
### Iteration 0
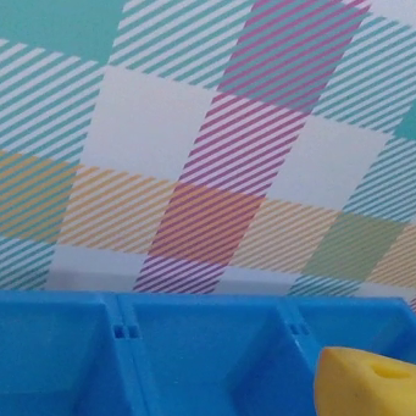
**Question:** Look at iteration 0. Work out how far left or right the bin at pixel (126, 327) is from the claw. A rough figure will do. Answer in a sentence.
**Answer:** Lining my fingers up with the bin at pixel (126, 327) takes a sideways move of 1 cm left.


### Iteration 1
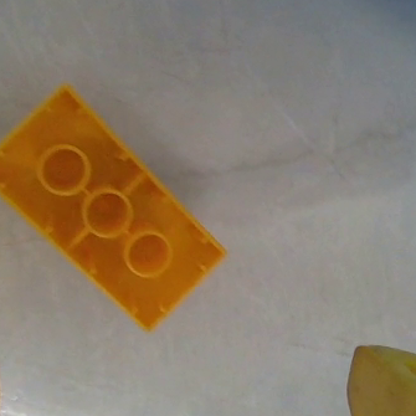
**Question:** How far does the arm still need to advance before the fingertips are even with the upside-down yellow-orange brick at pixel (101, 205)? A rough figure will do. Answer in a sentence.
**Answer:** Projected onto the approach axis, the distance from the fingertips to the upside-down yellow-orange brick at pixel (101, 205) comes to 5 cm.

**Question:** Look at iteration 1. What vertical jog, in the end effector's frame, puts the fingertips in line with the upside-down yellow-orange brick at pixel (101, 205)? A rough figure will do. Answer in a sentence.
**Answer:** Relative to where the jaws point in the wrist view, the upside-down yellow-orange brick at pixel (101, 205) is 1 cm up.

